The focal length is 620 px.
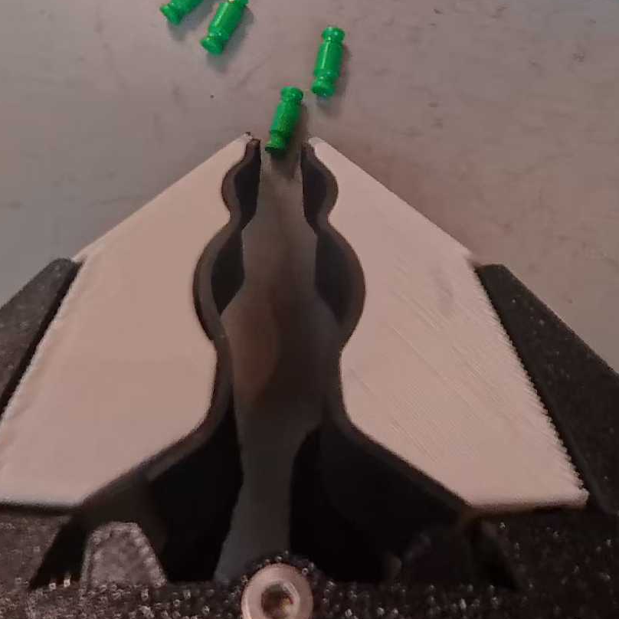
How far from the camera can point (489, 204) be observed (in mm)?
150

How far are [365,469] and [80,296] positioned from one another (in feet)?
0.154

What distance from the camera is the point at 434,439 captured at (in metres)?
0.074

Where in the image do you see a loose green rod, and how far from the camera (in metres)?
[285, 119], 0.148 metres

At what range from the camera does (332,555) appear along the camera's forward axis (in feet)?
0.475

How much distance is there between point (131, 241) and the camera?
0.100 m

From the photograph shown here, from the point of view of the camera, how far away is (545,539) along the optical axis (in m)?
0.067

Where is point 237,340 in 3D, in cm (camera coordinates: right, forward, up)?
(-1.8, 15.0, -0.6)

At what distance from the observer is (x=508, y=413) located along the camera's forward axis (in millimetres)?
77

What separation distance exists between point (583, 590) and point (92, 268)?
0.243ft

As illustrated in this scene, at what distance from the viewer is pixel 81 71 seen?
158 mm

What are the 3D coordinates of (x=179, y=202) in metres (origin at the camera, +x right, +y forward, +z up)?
(-0.024, 0.109, 0.020)

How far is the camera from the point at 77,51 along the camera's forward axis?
0.519ft
